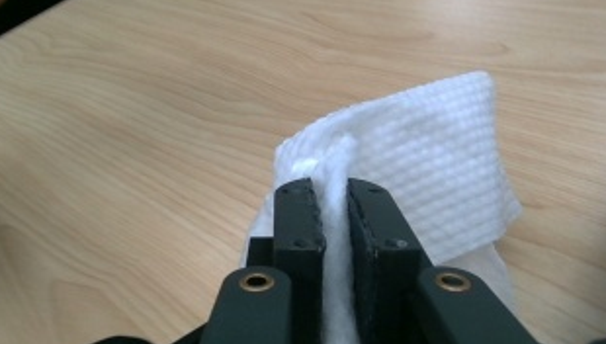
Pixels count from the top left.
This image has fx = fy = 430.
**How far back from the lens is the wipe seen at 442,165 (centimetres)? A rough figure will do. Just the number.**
11

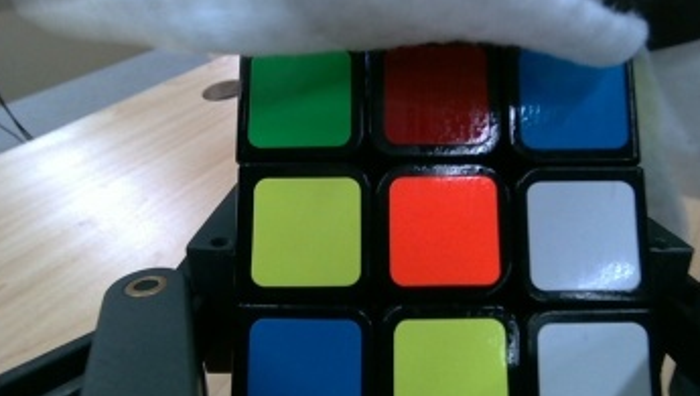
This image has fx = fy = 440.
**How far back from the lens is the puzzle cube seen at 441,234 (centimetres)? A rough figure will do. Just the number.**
7

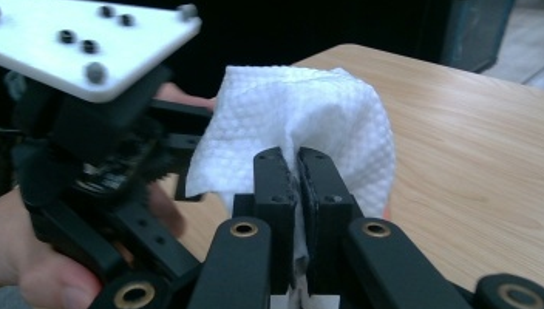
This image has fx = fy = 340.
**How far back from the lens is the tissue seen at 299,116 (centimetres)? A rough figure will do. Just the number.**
11

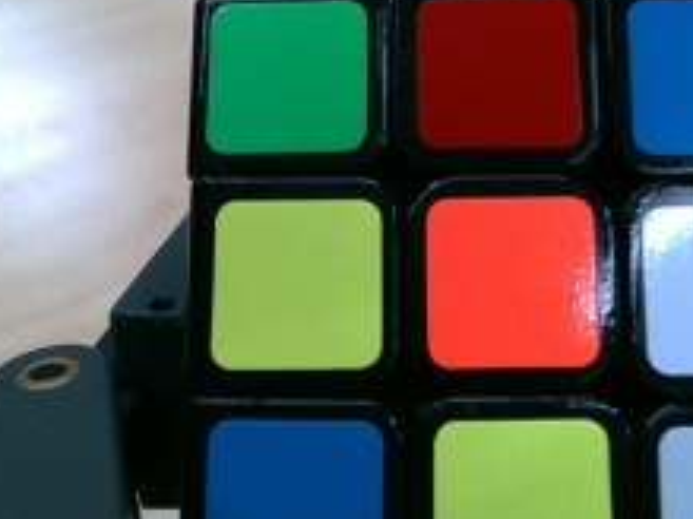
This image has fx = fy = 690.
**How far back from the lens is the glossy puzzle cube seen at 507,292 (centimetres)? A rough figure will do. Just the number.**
7

